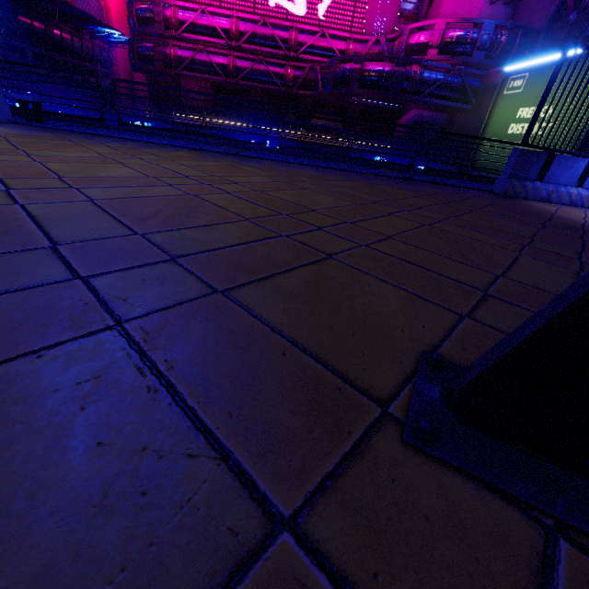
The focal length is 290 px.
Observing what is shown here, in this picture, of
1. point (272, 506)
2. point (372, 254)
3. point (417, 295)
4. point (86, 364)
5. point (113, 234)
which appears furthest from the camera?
point (372, 254)

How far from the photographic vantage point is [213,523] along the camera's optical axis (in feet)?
1.98

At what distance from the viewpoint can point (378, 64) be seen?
1992 centimetres

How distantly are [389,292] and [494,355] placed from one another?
83cm

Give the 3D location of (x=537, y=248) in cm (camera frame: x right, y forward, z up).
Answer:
(247, 299, 47)

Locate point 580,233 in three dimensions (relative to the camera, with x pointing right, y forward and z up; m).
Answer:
(3.90, 4.02, 0.84)

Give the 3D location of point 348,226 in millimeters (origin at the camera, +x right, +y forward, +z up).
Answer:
(496, 2715, 624)

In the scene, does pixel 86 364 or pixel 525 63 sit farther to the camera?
pixel 525 63

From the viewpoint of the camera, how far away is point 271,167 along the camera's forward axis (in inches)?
226

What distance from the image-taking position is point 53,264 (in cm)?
142

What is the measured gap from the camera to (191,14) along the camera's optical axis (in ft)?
80.1

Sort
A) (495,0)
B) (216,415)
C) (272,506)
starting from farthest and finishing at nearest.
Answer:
(495,0), (216,415), (272,506)

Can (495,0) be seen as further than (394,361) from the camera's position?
Yes

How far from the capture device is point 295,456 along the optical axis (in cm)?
75

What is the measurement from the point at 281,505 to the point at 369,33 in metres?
35.5

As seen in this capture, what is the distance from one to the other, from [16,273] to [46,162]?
9.78 feet

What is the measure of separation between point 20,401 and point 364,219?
2.90 m

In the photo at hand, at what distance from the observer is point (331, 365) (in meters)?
1.06

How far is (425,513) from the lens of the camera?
675 millimetres

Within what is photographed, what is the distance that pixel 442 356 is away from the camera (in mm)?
1113

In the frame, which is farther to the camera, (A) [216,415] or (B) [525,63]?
(B) [525,63]

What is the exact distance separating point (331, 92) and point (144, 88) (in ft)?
89.6

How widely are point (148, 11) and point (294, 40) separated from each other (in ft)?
40.2
